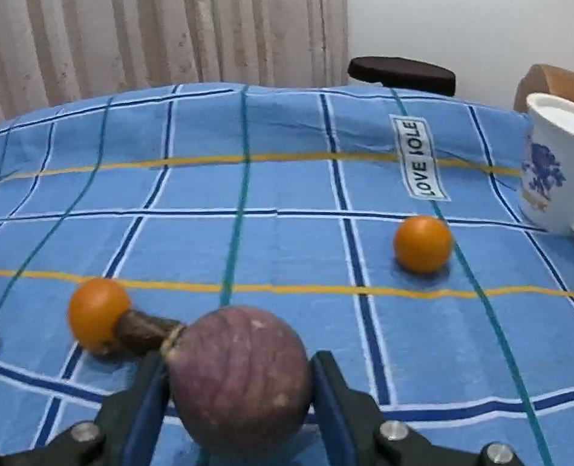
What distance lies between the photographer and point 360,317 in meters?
0.19

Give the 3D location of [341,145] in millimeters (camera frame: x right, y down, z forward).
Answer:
(50, -79, 325)

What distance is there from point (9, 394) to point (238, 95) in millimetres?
314

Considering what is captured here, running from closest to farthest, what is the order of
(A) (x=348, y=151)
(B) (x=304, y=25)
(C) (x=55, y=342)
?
(C) (x=55, y=342), (A) (x=348, y=151), (B) (x=304, y=25)

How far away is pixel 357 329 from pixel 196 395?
107mm

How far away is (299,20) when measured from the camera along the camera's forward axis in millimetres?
1849

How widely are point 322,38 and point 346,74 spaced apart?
0.38 m

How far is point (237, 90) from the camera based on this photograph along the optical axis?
35.1cm

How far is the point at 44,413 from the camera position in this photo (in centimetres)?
13.2

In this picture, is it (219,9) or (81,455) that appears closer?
(81,455)

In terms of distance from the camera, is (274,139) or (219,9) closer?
(274,139)

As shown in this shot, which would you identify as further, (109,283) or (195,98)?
(195,98)

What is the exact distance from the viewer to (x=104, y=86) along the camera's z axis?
1.12m

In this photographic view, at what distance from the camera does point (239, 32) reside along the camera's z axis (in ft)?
5.07

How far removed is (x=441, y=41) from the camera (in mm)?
2039

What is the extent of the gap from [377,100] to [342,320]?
24.0cm

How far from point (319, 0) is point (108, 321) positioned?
2.30m

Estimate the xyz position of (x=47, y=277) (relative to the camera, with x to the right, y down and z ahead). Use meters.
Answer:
(-0.161, 0.027, 0.212)

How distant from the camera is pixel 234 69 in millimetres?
1594

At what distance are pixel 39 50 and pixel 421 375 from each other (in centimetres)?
122.8

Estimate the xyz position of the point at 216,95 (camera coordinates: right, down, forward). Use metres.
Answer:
(-0.067, -0.138, 0.347)

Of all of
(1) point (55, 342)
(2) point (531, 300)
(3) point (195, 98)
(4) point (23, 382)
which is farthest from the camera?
(3) point (195, 98)

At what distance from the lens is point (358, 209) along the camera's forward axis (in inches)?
10.84
